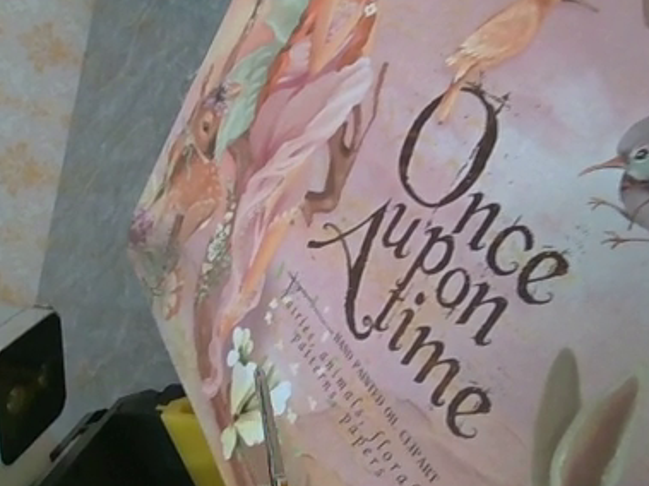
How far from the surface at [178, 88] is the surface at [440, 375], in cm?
Approx. 41 centimetres
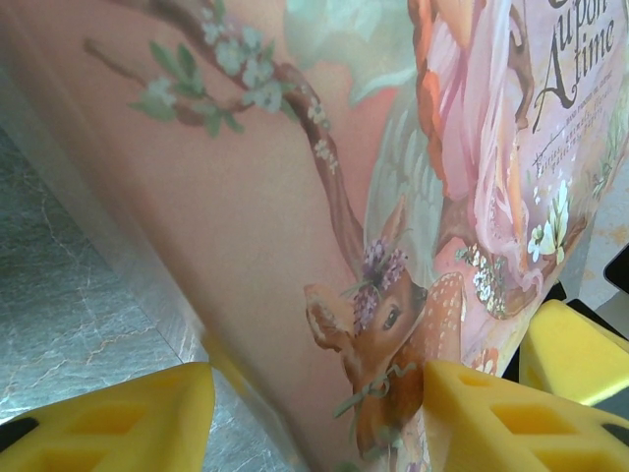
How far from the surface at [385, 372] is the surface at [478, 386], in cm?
Approx. 2 centimetres
